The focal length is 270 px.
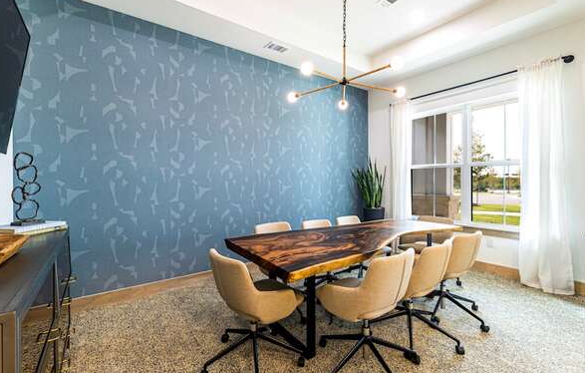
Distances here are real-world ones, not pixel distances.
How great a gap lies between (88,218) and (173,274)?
112 centimetres

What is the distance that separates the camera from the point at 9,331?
682mm

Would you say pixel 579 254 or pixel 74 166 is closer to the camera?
pixel 74 166

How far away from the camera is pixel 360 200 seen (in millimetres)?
5350

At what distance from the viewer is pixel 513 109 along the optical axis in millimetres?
3818

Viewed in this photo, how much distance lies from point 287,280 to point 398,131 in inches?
159

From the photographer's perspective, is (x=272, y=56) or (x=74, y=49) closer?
(x=74, y=49)

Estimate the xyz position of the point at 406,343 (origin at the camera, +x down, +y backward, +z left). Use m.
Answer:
(1.21, -2.14, -0.87)

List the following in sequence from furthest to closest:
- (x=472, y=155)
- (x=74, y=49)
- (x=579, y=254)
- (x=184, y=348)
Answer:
(x=472, y=155) → (x=579, y=254) → (x=74, y=49) → (x=184, y=348)

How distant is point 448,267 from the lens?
7.92 ft

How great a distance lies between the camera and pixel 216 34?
3.33 m

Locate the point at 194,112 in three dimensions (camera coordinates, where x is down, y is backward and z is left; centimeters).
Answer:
(-94, -338, 123)

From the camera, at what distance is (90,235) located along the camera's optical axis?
2731mm

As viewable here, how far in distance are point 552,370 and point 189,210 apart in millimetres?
3474

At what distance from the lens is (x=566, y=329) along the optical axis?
2.40 m

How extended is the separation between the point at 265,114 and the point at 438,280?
3.02 meters

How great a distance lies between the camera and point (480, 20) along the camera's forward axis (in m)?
3.37

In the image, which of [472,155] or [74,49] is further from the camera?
[472,155]

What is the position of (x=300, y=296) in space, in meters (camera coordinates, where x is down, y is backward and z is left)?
(0.76, -1.90, -0.05)

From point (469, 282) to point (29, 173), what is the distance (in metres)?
4.94

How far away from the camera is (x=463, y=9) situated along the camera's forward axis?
3.39 metres

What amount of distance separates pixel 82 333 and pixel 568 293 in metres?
4.83

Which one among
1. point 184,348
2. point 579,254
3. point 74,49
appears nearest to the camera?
point 184,348
